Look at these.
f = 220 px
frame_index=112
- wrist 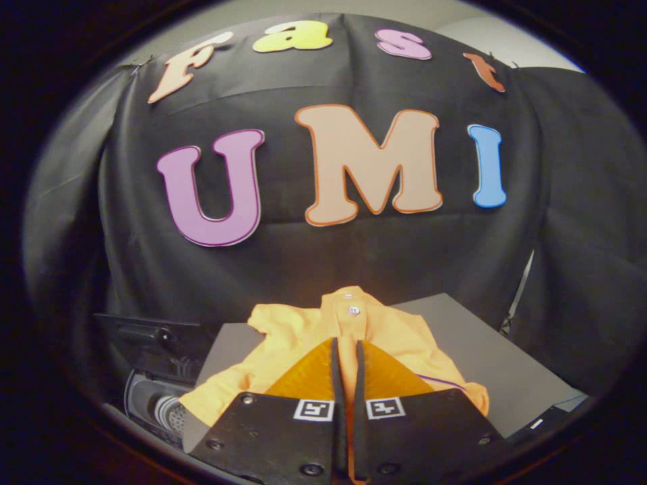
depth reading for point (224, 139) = 416mm
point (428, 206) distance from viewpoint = 486mm
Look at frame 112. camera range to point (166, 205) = 471mm
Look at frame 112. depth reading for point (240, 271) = 528mm
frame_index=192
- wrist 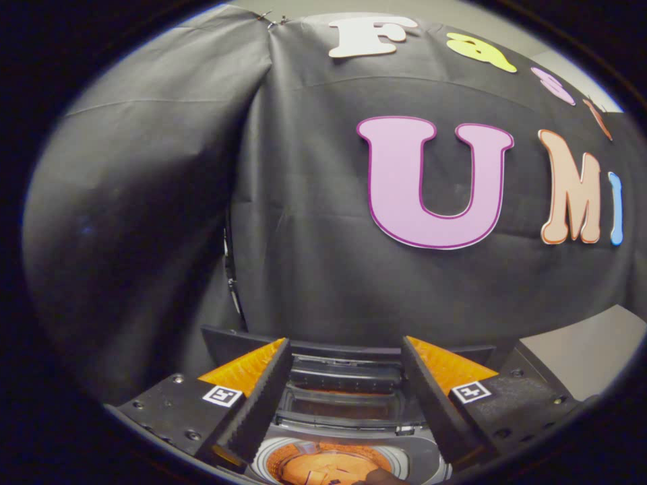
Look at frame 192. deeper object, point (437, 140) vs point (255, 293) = point (255, 293)
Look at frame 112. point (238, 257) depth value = 518mm
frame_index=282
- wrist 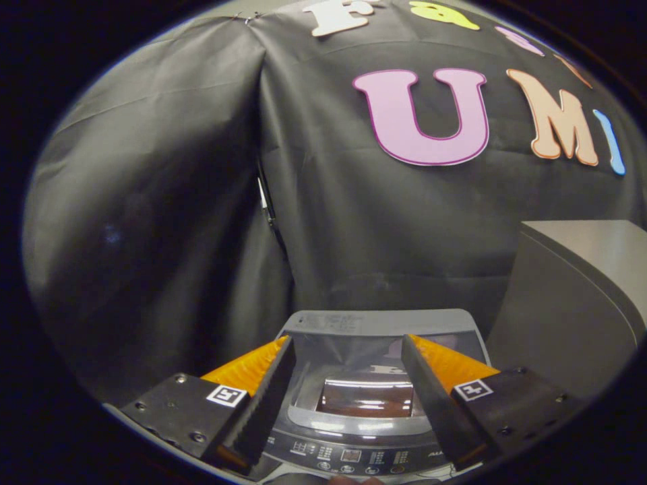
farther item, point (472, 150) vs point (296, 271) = point (296, 271)
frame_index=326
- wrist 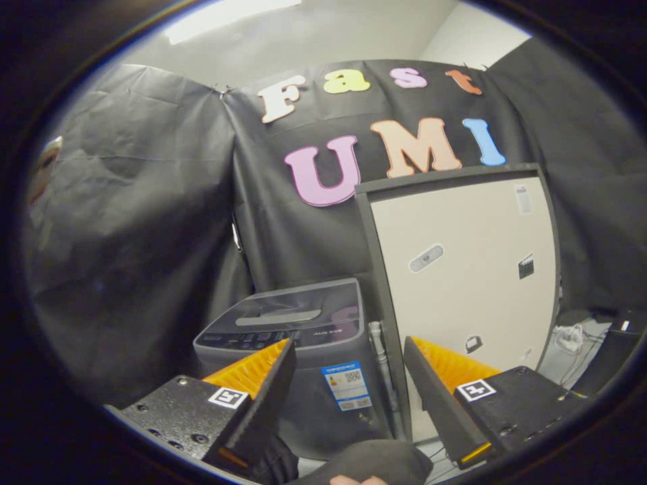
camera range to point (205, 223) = 623mm
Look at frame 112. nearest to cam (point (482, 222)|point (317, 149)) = point (317, 149)
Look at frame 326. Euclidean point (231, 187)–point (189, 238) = 294mm
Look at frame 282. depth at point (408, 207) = 346mm
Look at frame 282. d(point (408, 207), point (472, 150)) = 167mm
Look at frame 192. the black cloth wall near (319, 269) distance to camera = 440mm
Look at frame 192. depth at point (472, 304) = 366mm
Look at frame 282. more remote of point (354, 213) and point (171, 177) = point (354, 213)
